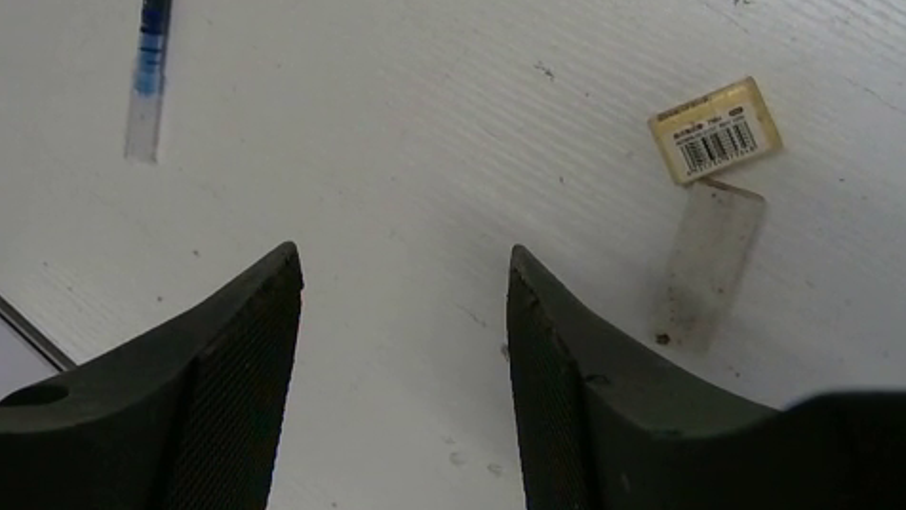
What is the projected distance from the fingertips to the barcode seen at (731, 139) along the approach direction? Still 2.6 in.
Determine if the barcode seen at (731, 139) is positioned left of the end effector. No
